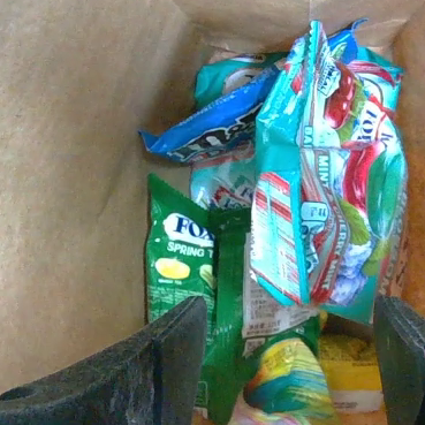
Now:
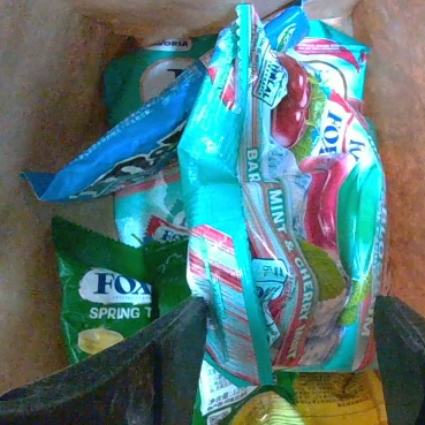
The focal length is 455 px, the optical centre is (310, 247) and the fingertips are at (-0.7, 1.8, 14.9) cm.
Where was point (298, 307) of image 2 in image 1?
[334, 243]
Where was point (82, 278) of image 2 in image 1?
[166, 218]
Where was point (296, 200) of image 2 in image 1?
[338, 167]
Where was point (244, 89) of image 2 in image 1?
[309, 80]
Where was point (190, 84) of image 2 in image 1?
[265, 79]
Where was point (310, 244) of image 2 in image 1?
[345, 202]
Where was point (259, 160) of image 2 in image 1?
[313, 136]
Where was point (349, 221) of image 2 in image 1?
[376, 192]
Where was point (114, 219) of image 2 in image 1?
[190, 185]
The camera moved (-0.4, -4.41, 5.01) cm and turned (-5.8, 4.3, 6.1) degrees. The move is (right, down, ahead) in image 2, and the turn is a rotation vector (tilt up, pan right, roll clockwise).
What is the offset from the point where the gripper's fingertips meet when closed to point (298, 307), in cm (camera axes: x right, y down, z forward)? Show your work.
Same point in image 1: (334, 243)
Lens distortion: small
Without the rotation = (334, 243) rotated by (5.8, -4.3, -6.1) degrees = (297, 196)
Disparity in y = 196 - 307 = -111 px
Pixels from centre = 196 - 247 = -51 px
Depth = (focal length * move down - pixels from centre * move ahead) / disparity = (455 * (-4.41) - (-51) * 5.01) / (-111) = (-2006.55 - (-255.51)) / (-111) = -1751.04 / (-111) = 15.8 cm
Right of the camera = (x - centre x) * depth / focal length = (298 - 310) * 15.8 / 455 = -0.4 cm
Down from the camera = (y - centre y) * depth / focal length = (307 - 247) * 15.8 / 455 = 2.1 cm
From the fingertips = (right, down, depth) - fingertips = (-0.4, 2.1, 15.8) - (-0.7, 1.8, 14.9) = (0.3, 0.3, 0.9) cm
If I closed now, would that point be between the fingertips? yes
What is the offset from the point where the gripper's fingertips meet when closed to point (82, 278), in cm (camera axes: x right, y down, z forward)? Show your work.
Same point in image 1: (166, 218)
Lens distortion: small
Without the rotation = (166, 218) rotated by (5.8, -4.3, -6.1) degrees = (121, 188)
Disparity in y = 188 - 278 = -90 px
Pixels from centre = 188 - 247 = -59 px
Depth = (focal length * move down - pixels from centre * move ahead) / disparity = (455 * (-4.41) - (-59) * 5.01) / (-90) = (-2006.55 - (-295.59)) / (-90) = -1710.96 / (-90) = 19.0 cm
Right of the camera = (x - centre x) * depth / focal length = (82 - 310) * 19.0 / 455 = -9.5 cm
Down from the camera = (y - centre y) * depth / focal length = (278 - 247) * 19.0 / 455 = 1.3 cm
From the fingertips = (right, down, depth) - fingertips = (-9.5, 1.3, 19.0) - (-0.7, 1.8, 14.9) = (-8.8, -0.5, 4.1) cm
If I closed now, would that point be between the fingertips? no
